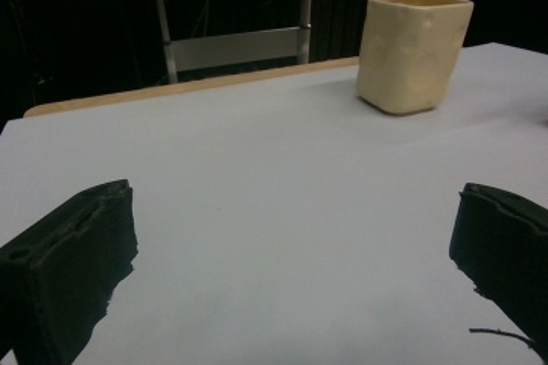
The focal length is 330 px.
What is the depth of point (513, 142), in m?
0.32
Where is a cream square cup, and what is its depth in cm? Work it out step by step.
Position in the image: (414, 29)
Edge pixels: (361, 47), (456, 60)
Apparent size = √((456 − 361)² + (60 − 47)²) = 96 px
True size ≈ 9.9 cm
Depth = focal length × true size ÷ apparent size = 330 × 9.9 ÷ 96 = 34.0 cm
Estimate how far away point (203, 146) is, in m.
0.32
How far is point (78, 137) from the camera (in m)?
0.34
